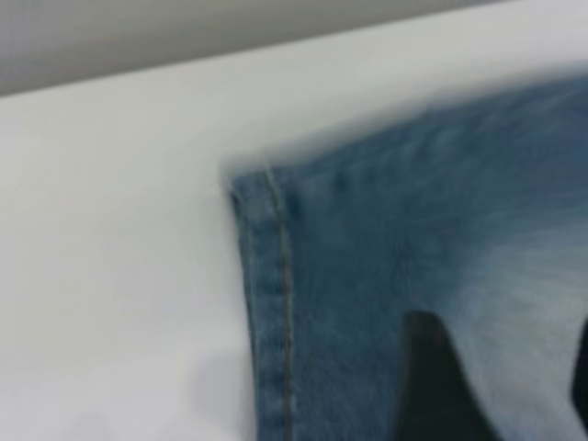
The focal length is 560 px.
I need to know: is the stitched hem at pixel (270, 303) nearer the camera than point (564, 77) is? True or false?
True.
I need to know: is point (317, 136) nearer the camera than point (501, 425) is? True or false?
False.
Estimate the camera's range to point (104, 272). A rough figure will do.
Around 24 cm.
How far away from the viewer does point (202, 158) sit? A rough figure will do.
Around 26 cm.
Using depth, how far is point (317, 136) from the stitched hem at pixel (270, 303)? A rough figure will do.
Around 8 cm.
